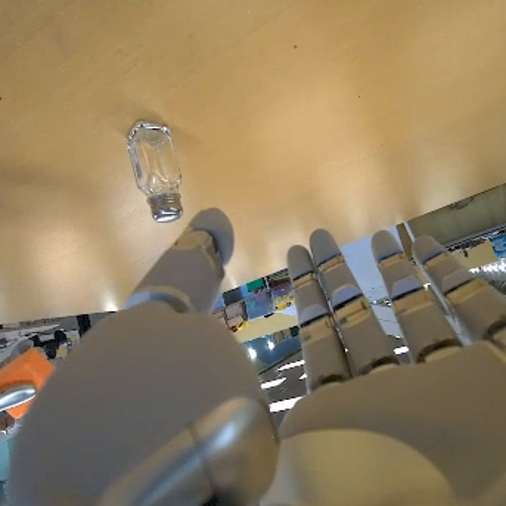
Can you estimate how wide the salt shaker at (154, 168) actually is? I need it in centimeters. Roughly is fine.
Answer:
5 centimeters wide.
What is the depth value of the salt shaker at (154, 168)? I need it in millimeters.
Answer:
It's 356 millimeters away.
